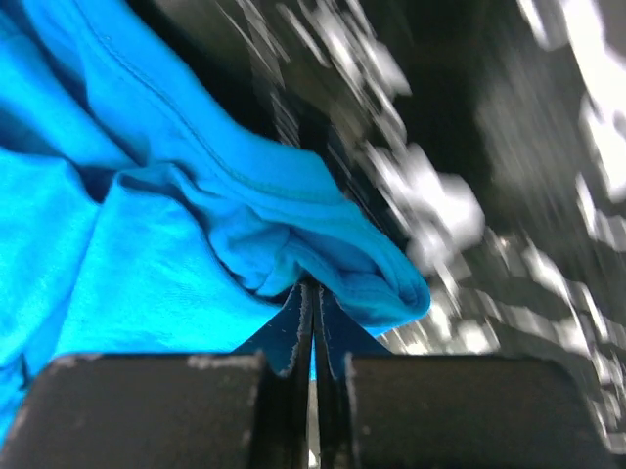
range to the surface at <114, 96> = 12 centimeters
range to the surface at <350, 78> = 11 centimeters
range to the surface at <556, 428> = 3 centimeters
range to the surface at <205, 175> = 13 centimeters
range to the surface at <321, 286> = 13 centimeters
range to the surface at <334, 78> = 11 centimeters
